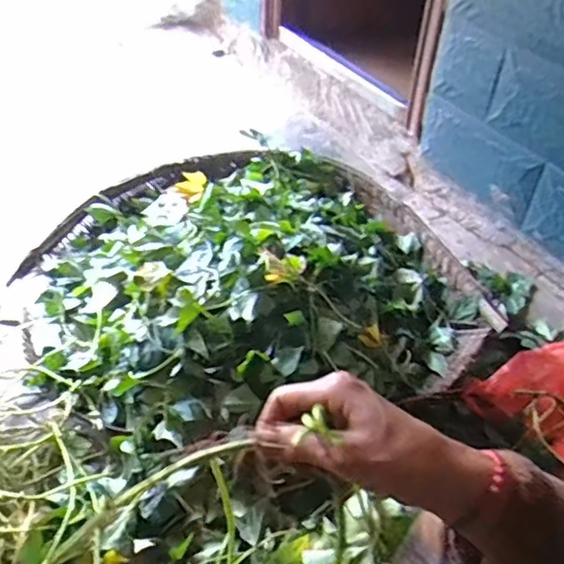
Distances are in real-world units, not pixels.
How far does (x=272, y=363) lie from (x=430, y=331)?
1.332ft

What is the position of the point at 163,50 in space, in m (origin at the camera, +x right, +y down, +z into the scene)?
(-0.490, -0.955, 2.383)

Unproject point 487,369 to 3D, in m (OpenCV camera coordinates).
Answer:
(0.444, 0.189, 1.243)

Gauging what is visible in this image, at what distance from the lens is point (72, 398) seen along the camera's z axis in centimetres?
109.1

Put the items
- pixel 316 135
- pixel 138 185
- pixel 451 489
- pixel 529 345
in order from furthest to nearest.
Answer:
pixel 316 135
pixel 138 185
pixel 529 345
pixel 451 489

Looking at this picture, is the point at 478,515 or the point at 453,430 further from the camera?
the point at 453,430

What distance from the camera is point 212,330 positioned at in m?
1.008

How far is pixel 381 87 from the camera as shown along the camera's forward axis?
1.656 meters

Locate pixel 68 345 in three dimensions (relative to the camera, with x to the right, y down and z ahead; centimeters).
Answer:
(-43.6, 12.9, 118.1)

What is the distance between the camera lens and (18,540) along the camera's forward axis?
91.6cm

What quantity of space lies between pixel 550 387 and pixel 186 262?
2.590 feet

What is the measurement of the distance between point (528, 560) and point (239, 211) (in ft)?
3.133

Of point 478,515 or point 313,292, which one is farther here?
point 313,292

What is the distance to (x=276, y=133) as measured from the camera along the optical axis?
1834 millimetres

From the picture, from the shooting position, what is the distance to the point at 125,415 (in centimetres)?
107.2

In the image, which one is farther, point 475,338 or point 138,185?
point 138,185

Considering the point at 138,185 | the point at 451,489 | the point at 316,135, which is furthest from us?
the point at 316,135

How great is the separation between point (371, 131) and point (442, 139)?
31.4 cm

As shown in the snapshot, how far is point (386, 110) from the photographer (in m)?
1.662

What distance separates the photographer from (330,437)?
0.343 m

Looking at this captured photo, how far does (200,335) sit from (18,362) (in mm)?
435

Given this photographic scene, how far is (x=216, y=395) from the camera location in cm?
101.6

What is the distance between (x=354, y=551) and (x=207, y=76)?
2.036m
